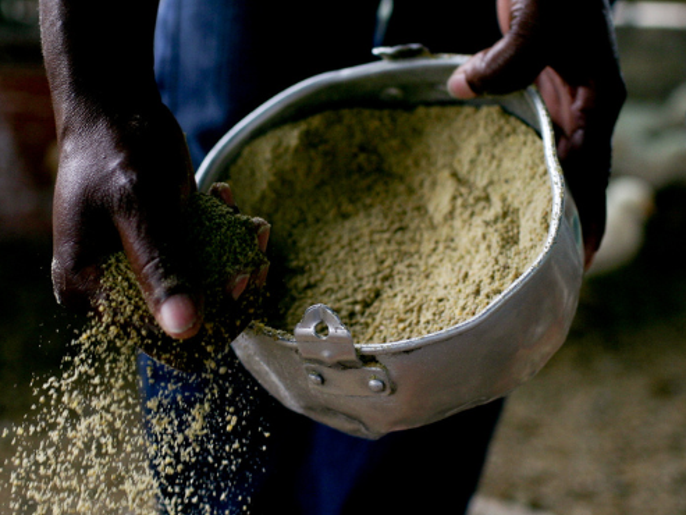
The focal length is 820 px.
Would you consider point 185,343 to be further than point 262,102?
No

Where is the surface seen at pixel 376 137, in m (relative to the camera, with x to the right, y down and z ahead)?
(0.03, -0.13, 0.85)

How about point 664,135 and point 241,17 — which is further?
point 664,135

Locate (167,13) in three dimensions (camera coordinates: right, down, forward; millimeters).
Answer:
(-190, -264, 869)

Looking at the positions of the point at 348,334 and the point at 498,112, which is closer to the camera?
the point at 348,334

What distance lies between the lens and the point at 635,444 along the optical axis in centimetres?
183

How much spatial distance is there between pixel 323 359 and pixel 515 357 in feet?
0.55

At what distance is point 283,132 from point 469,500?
0.59 metres

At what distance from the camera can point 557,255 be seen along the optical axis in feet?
2.27

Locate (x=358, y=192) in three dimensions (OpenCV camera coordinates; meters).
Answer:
(0.01, -0.07, 0.83)

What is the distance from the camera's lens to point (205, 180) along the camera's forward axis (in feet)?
2.46

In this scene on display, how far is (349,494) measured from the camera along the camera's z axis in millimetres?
1013

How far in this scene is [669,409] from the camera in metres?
1.98

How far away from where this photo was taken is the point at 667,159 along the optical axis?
276 centimetres

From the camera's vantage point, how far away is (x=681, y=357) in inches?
87.6

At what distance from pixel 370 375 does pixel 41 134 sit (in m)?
1.68

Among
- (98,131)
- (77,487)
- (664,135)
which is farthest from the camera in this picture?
(664,135)

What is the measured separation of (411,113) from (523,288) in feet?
0.92

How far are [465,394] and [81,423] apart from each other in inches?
13.8

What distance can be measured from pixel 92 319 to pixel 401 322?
0.26 meters

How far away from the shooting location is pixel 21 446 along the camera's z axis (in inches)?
31.9

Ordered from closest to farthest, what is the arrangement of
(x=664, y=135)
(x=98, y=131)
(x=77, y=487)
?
(x=98, y=131) < (x=77, y=487) < (x=664, y=135)

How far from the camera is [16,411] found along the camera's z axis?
66.7 inches
